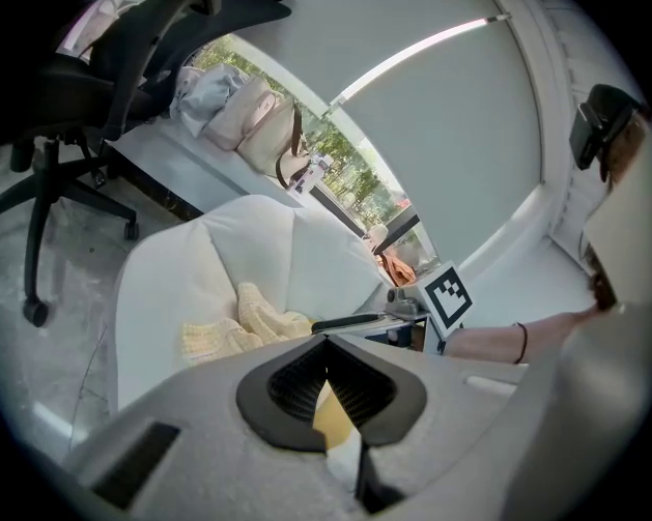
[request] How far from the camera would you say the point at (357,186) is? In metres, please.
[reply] The point at (357,186) sits 1.177 m from the camera.
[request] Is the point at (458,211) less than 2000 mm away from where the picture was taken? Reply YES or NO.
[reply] YES.
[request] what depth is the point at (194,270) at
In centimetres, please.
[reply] Looking through the camera, the point at (194,270) is about 19.1 cm away.
